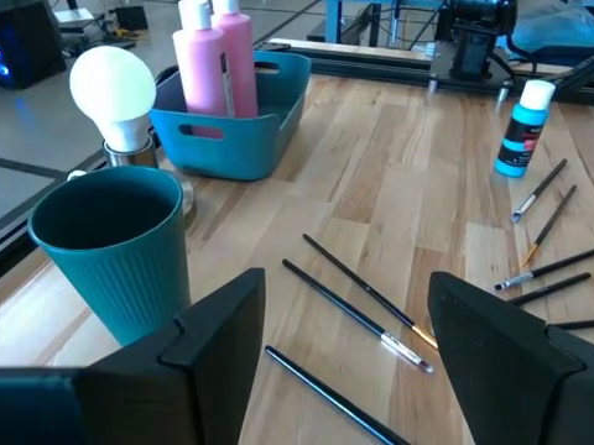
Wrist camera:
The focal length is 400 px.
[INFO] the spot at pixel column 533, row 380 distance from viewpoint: 0.063 meters
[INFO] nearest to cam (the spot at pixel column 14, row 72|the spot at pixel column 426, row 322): the spot at pixel column 426, row 322
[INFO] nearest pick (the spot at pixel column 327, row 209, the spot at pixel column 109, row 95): the spot at pixel column 109, row 95
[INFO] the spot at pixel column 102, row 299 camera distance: 0.233 meters
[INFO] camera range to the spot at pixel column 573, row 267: 0.327 meters
